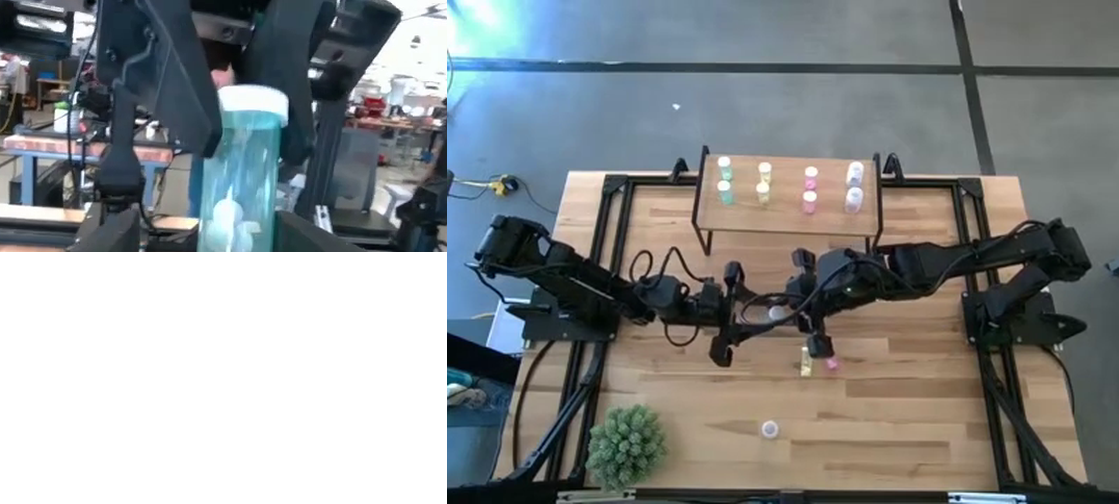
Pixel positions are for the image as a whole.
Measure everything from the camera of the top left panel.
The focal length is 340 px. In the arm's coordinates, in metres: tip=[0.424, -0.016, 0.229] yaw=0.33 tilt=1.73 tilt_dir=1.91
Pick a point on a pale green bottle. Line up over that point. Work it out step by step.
Pale green bottle: at (237, 212)
Spot straight below the gripper: (213, 227)
Gap right in the picture ≈ 0.005 m
Gap up in the picture ≈ -0.009 m (measured parallel to the ground, though from here the point appears above the landing spot)
Picture right, in the arm's axes = (cos(yaw), sin(yaw)) = (cos(0.33), sin(0.33)) = (0.946, 0.324)
Picture up, in the arm's axes = (-sin(yaw), cos(yaw)) = (-0.324, 0.946)
Move = gap right × picture right + gap up × picture up = 0.005 × (0.946, 0.324) + (-0.009) × (-0.324, 0.946) = (0.008, -0.007) m
Goal = tip + move = (0.424, -0.016) + (0.008, -0.007) = (0.432, -0.023) m
Length of the move = √(0.008² + (-0.007)²) = 0.011 m
Lined up to begin with (within 0.02 m)? 0.011 < 0.02, so yes
